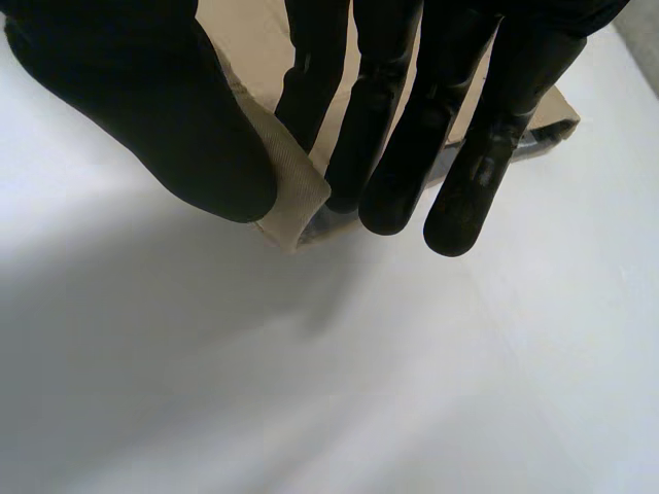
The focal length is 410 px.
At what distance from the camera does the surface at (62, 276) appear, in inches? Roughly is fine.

6 inches

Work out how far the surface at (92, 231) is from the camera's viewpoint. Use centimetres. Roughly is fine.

17 centimetres

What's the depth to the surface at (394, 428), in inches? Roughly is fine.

8 inches

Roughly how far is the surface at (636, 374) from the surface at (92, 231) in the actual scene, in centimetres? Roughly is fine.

39 centimetres

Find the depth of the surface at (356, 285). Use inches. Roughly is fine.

8 inches

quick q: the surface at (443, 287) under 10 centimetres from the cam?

No

